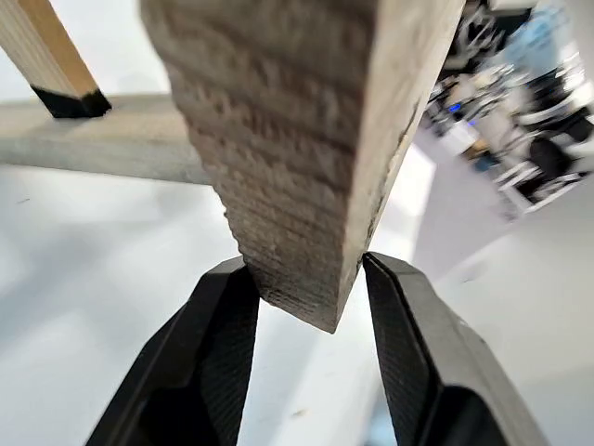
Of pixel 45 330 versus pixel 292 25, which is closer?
pixel 292 25

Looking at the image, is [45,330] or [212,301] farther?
[45,330]

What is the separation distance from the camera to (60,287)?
0.164 meters

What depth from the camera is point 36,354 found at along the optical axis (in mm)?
141

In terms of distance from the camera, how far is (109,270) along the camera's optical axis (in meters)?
0.183

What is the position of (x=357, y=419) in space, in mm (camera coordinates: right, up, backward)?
(42, -141, -221)

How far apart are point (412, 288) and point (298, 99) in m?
0.051

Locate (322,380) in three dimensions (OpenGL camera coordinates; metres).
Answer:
(0.015, -0.111, -0.223)

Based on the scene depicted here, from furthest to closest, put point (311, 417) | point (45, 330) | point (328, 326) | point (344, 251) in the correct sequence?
1. point (311, 417)
2. point (45, 330)
3. point (328, 326)
4. point (344, 251)

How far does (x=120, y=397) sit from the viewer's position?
5.6 centimetres

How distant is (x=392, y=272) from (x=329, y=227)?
0.088 feet

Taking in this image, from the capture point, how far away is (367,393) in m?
0.238

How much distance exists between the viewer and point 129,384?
0.057 metres

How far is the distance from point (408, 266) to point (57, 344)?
0.595ft

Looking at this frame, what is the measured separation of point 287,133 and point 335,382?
0.752 feet

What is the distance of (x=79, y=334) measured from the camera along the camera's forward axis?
0.156 meters

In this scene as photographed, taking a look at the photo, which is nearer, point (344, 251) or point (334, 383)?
point (344, 251)

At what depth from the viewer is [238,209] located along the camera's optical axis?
0.201 feet

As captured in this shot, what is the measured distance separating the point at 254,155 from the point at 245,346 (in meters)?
0.053

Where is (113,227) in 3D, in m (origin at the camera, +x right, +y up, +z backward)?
(-0.135, 0.009, -0.201)

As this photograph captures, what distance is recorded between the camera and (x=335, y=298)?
0.077 meters

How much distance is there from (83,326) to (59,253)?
0.050m

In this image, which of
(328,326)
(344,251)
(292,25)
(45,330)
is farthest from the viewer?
(45,330)
